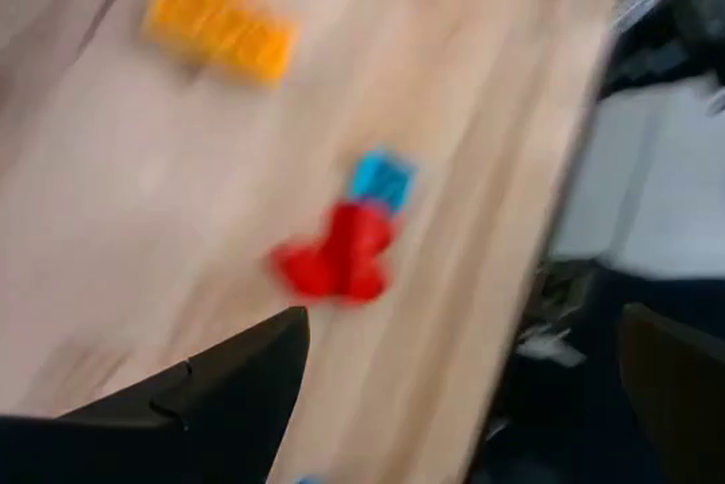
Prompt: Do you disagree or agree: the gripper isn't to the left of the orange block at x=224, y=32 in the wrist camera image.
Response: Agree.

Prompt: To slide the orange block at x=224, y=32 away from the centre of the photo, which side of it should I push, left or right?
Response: Right.

